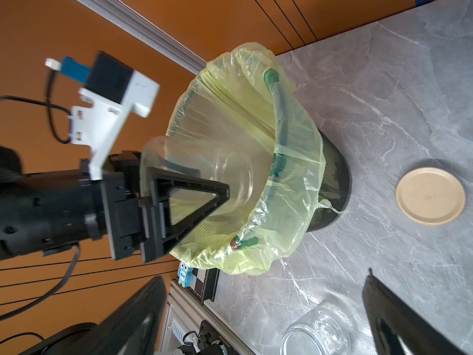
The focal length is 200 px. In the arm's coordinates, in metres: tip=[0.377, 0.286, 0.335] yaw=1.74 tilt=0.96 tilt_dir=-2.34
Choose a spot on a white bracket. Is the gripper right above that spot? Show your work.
White bracket: pixel (109, 123)
Spot straight below the gripper: (387, 247)
Offset right in the image ≈ -0.127 m
Offset up in the image ≈ 0.103 m
Image right, in the arm's axes = (cos(yaw), sin(yaw)) = (cos(1.74), sin(1.74)) = (-0.168, 0.986)
Image up, in the arm's axes = (-sin(yaw), cos(yaw)) = (-0.986, -0.168)
Move = offset right * image right + offset up * image up = -0.127 * (-0.168, 0.986) + 0.103 * (-0.986, -0.168) = (-0.080, -0.143) m
New position = tip + move = (0.377, 0.286) + (-0.080, -0.143) = (0.297, 0.143) m
Distance to move = sqrt((-0.080)^2 + (-0.143)^2) = 0.164 m
Lined up (within 0.02 m)? 0.164 >= 0.02, so no
